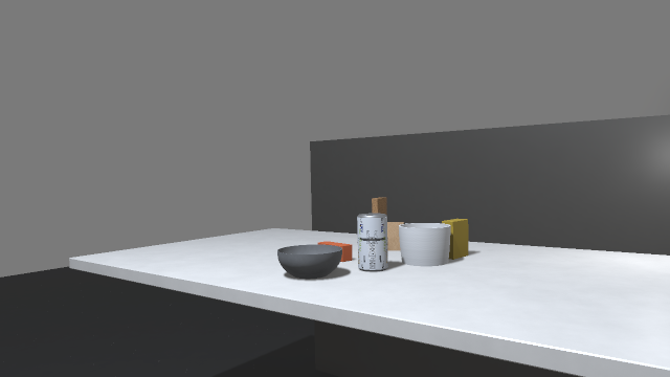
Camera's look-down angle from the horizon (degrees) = 2
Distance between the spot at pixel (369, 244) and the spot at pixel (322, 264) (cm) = 12.7
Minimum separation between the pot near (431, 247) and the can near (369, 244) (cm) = 5.4
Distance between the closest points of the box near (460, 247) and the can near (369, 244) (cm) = 18.0
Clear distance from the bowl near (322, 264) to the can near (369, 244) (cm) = 4.3
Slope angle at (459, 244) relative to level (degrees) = 90
